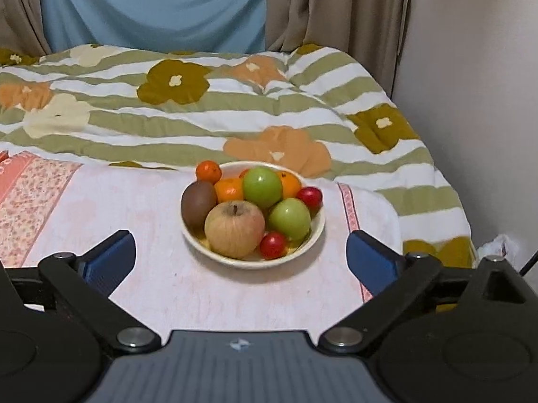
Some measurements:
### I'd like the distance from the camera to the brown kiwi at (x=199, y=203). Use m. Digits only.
0.447

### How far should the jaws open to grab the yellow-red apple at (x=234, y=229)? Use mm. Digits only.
72

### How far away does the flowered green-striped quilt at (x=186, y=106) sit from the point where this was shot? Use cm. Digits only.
107.7

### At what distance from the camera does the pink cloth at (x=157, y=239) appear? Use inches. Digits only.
18.2

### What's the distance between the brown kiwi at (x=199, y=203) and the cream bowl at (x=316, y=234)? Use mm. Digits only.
155

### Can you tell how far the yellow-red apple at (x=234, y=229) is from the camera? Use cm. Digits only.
40.1

